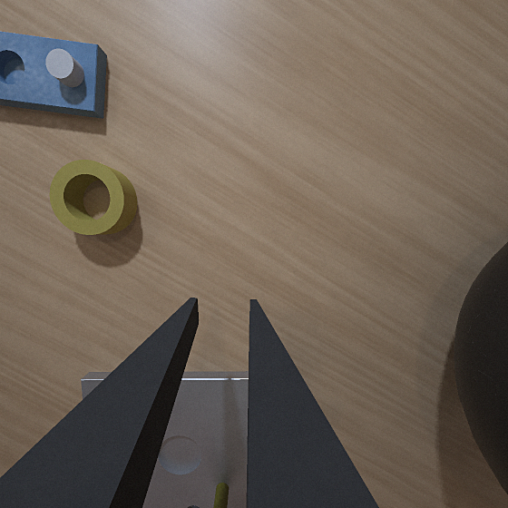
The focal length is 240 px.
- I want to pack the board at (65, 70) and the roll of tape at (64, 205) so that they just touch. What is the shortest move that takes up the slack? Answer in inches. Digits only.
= 1.4
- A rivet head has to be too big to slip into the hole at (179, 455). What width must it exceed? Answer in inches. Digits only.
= 1.4
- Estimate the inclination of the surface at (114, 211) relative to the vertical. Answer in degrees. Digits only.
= 90
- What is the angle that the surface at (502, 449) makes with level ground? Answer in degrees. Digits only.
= 83
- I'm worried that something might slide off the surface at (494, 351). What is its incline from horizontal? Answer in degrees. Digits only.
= 82
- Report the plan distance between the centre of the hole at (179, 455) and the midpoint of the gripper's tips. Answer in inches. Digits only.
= 5.7
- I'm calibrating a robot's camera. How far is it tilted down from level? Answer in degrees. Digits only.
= 84
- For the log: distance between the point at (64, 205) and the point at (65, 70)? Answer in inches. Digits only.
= 3.4
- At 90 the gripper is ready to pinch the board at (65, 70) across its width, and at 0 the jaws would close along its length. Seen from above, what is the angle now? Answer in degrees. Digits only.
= 5
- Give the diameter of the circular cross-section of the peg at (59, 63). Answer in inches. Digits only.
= 0.7
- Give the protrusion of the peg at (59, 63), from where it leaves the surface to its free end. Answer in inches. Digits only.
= 0.4
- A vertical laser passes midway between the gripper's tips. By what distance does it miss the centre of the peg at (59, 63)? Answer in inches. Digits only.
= 7.4
